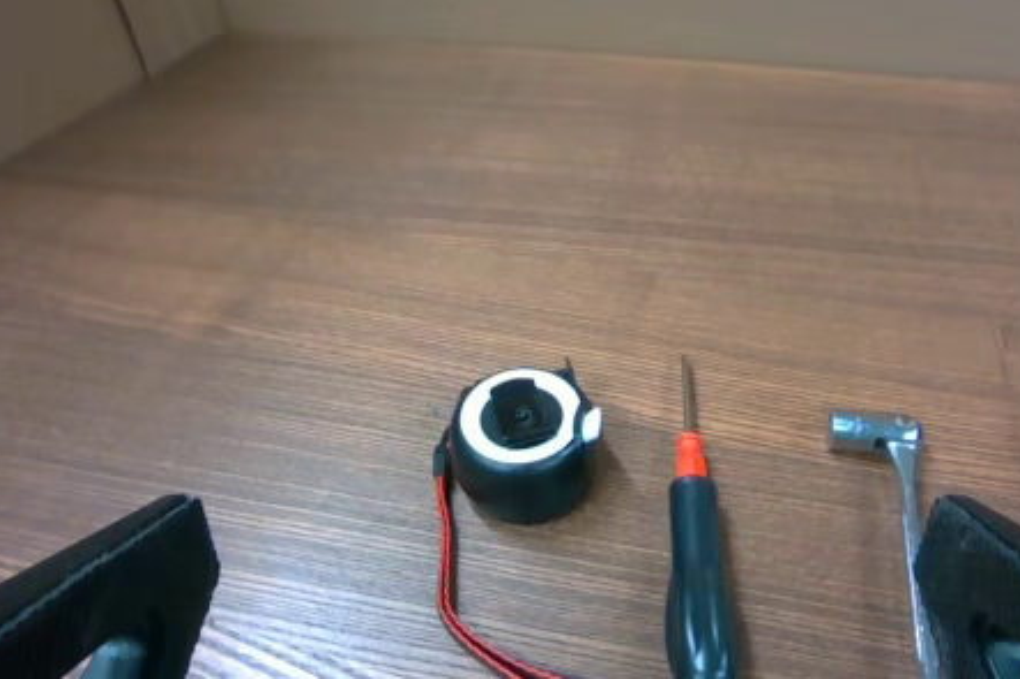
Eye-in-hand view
[request] how wide the round black tape reel is (m)?
[reply] 0.051 meters
[request] Which one is more distant from the lens: the screwdriver or the round black tape reel?
[reply] the round black tape reel
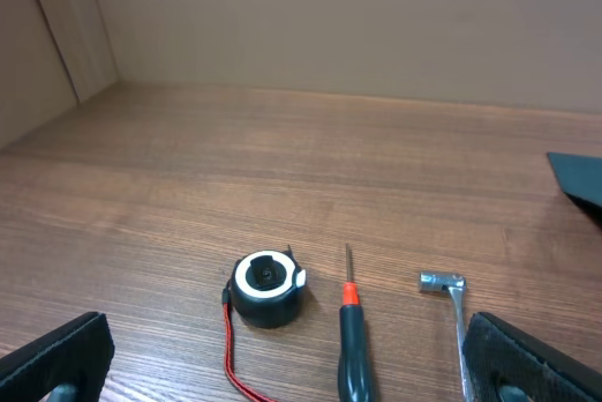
[request] Which one is more distant from the lens: the round black tape reel or the screwdriver?
[reply] the round black tape reel
